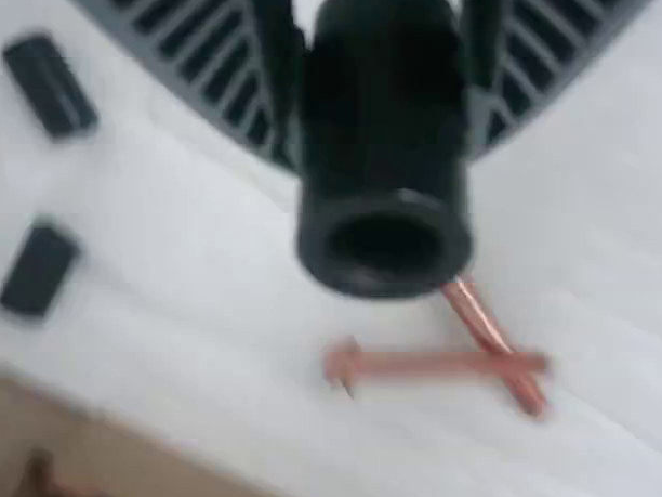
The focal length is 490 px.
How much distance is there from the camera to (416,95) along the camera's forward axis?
7.7 cm

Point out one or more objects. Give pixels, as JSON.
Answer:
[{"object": "black sleeve", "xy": [382, 205]}]

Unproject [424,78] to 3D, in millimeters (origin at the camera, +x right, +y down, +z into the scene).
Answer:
(15, -27, 79)

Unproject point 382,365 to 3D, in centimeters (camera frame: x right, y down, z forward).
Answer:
(3.4, 7.7, 32.6)

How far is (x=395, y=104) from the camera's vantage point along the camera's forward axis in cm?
7.6

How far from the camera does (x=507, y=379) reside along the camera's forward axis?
0.307 m

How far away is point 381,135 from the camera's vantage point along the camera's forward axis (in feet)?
0.244

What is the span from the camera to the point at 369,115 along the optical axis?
0.250 feet

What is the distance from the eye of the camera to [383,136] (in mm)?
74

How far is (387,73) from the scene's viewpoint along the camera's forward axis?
7.9 cm

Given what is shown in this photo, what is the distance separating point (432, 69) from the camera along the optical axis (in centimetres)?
8.0
